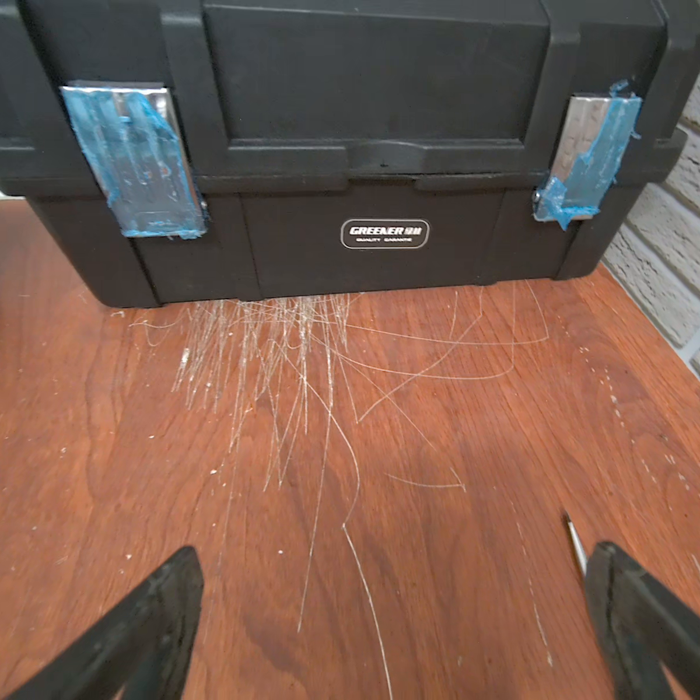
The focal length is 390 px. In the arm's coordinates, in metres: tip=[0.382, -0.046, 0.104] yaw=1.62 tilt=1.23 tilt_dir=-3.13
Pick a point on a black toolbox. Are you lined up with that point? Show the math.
Black toolbox: pixel (368, 120)
Spot straight below the gripper: (380, 640)
Error right in the image: about -0.019 m
Error up in the image: about 0.190 m
Image right, in the arm's axes = (cos(yaw), sin(yaw)) = (cos(1.62), sin(1.62)) = (-0.049, 0.999)
Image up, in the arm's axes = (-sin(yaw), cos(yaw)) = (-0.999, -0.049)
Move = error right * image right + error up * image up = -0.019 * (-0.049, 0.999) + 0.190 * (-0.999, -0.049) = (-0.189, -0.028) m
Goal = tip + move = (0.382, -0.046) + (-0.189, -0.028) = (0.193, -0.074) m
Length of the move = sqrt((-0.189)^2 + (-0.028)^2) = 0.191 m
Lined up (within 0.02 m)? 0.191 >= 0.02, so no
